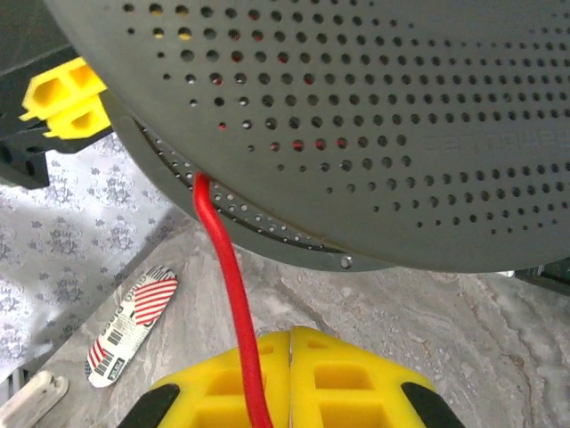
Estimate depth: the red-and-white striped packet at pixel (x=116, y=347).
430 mm

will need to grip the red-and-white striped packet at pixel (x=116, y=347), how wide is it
53 mm

